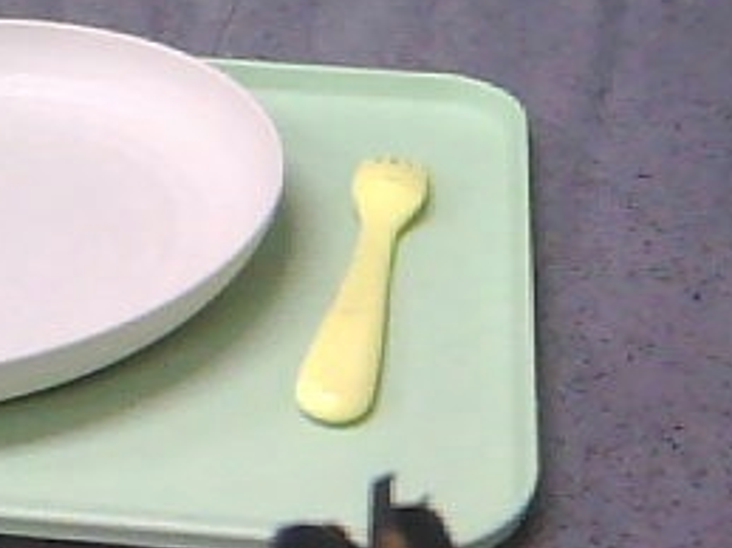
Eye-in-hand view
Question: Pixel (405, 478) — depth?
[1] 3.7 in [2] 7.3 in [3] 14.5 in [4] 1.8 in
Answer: 3

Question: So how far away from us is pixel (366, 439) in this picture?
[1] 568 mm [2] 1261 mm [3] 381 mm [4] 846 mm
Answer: 3

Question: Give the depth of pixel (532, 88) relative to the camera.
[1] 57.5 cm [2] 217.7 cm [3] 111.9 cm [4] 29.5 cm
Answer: 1

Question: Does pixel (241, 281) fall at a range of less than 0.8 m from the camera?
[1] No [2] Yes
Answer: 2

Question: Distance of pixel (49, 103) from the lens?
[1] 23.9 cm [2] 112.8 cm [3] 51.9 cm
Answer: 3

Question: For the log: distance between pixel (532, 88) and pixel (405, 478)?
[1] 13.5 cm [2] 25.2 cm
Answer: 2

